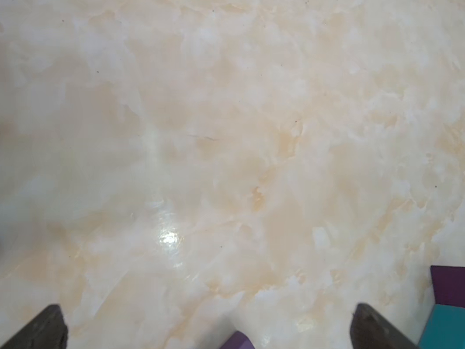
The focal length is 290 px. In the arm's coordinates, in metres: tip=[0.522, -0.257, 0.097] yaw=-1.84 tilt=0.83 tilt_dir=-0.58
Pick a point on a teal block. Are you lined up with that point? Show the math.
Teal block: pixel (451, 342)
Where the gripper would land if it went straight down: (164, 293)
Error right in the picture ≈ 0.193 m
Error up in the picture ≈ -0.034 m
Picture right, in the arm's axes = (cos(yaw), sin(yaw)) = (cos(-1.84), sin(-1.84)) = (-0.266, -0.964)
Picture up, in the arm's axes = (-sin(yaw), cos(yaw)) = (0.964, -0.266)
Move = error right × picture right + error up × picture up = 0.193 × (-0.266, -0.964) + (-0.034) × (0.964, -0.266) = (-0.084, -0.177) m
New position = tip + move = (0.522, -0.257) + (-0.084, -0.177) = (0.438, -0.434) m
Length of the move = √((-0.084)² + (-0.177)²) = 0.196 m
Lined up (within 0.02 m)? 0.196 ≥ 0.02, so no
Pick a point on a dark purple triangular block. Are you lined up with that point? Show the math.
Dark purple triangular block: pixel (457, 287)
Where the gripper would land if it went straight down: (164, 293)
Error right in the picture ≈ 0.213 m
Error up in the picture ≈ -0.002 m
Picture right, in the arm's axes = (cos(yaw), sin(yaw)) = (cos(-1.84), sin(-1.84)) = (-0.266, -0.964)
Picture up, in the arm's axes = (-sin(yaw), cos(yaw)) = (0.964, -0.266)
Move = error right × picture right + error up × picture up = 0.213 × (-0.266, -0.964) + (-0.002) × (0.964, -0.266) = (-0.059, -0.205) m
New position = tip + move = (0.522, -0.257) + (-0.059, -0.205) = (0.463, -0.462) m
Length of the move = √((-0.059)² + (-0.205)²) = 0.213 m
Lined up (within 0.02 m)? 0.213 ≥ 0.02, so no
